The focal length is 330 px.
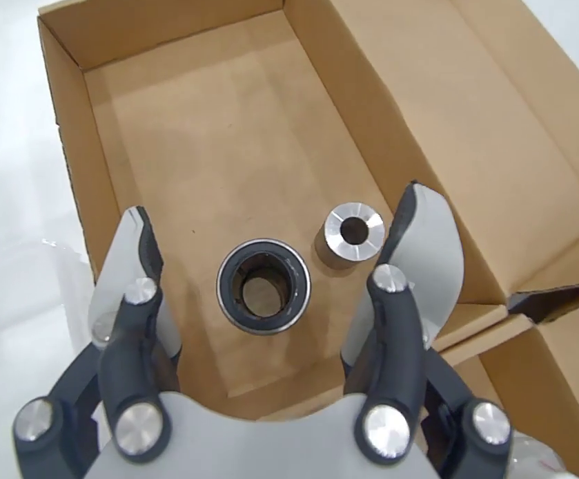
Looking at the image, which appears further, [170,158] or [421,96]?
[170,158]

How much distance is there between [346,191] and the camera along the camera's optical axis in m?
0.266

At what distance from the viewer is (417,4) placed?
0.290 metres

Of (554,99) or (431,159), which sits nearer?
(431,159)

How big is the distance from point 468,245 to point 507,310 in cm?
4.1

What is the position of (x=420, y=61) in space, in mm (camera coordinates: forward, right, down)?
(245, 102, -139)

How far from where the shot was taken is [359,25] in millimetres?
229

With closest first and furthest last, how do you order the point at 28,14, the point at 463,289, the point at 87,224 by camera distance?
the point at 87,224 < the point at 463,289 < the point at 28,14

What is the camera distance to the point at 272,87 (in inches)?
11.10

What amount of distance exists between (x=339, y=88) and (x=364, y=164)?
67 mm

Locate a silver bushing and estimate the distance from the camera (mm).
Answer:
(349, 236), 219 mm

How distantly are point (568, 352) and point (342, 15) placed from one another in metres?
0.260

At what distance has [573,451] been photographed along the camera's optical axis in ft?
0.632

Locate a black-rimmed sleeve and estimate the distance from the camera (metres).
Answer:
(261, 286), 0.242 metres

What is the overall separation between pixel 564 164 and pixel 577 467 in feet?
0.803

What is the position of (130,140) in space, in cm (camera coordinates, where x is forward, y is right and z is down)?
(26.6, -13.7, -8.3)

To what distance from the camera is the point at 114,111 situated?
10.66 inches

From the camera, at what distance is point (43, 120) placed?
0.886 feet

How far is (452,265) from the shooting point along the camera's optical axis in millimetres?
93
